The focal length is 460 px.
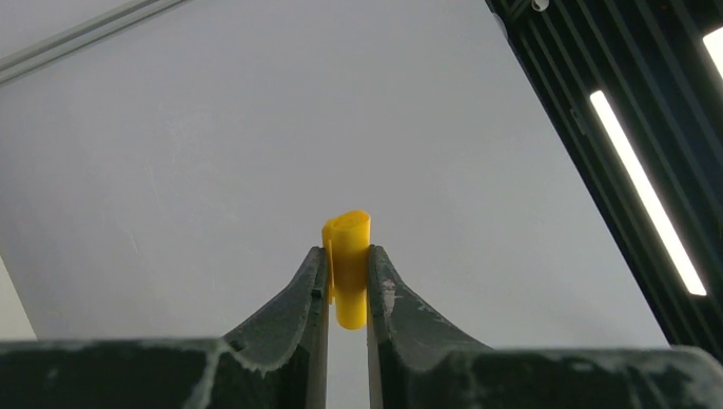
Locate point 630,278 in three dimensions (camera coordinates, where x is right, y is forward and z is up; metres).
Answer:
(0.487, 0.828, -0.134)

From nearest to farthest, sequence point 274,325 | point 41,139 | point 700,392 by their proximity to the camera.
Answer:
point 700,392
point 274,325
point 41,139

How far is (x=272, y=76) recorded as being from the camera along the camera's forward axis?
0.816 meters

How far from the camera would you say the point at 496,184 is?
826 millimetres

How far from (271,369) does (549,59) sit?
296.8cm

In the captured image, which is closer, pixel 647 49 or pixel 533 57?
pixel 647 49

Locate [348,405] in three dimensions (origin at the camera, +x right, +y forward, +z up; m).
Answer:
(-0.023, 0.774, -0.341)

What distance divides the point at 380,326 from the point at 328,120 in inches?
29.70

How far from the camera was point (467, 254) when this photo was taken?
81.5 centimetres

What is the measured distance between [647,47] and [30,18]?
2.327 metres

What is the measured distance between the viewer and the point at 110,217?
0.782 metres

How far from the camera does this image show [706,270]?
235.9 cm

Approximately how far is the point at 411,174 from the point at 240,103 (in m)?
0.331

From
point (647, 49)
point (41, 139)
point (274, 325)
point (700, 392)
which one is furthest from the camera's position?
point (647, 49)

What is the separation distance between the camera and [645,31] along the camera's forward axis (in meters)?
2.075

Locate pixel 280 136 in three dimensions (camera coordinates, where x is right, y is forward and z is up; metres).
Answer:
(-0.144, 0.810, 0.121)

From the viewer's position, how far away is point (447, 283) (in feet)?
2.656

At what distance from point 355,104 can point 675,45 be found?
1.810m

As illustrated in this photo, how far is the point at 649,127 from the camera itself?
223.3 cm

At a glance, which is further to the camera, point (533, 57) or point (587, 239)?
point (533, 57)

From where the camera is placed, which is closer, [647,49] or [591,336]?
[591,336]

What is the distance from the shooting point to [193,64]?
809mm

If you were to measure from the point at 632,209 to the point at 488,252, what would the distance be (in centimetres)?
226.0
